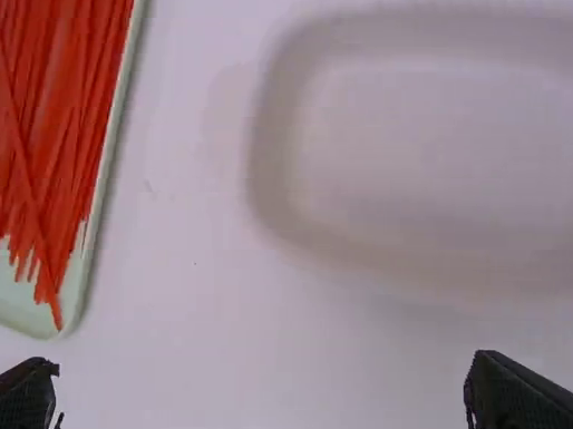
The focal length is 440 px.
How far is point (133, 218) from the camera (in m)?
0.307
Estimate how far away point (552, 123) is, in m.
0.222
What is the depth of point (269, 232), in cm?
27.4
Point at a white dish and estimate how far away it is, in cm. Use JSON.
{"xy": [426, 159], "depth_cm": 24.2}
